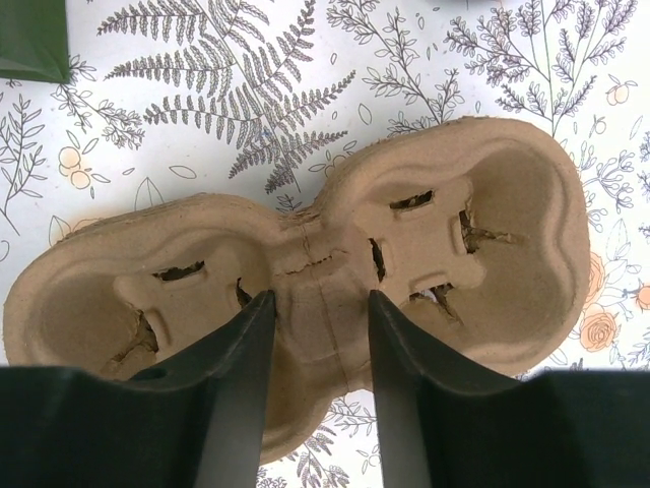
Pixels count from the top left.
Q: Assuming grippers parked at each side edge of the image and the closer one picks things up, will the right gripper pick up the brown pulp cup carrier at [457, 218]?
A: yes
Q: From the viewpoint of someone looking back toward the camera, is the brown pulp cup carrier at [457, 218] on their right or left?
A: left
